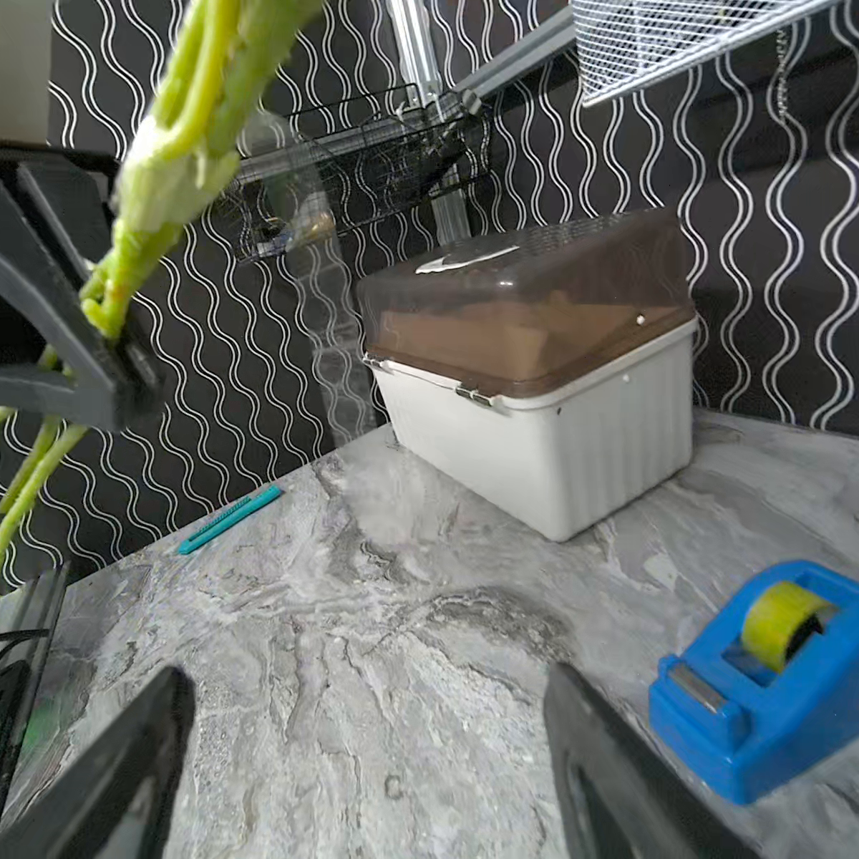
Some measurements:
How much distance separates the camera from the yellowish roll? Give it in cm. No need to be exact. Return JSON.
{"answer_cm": 23}

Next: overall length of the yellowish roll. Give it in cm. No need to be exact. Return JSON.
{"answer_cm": 4}

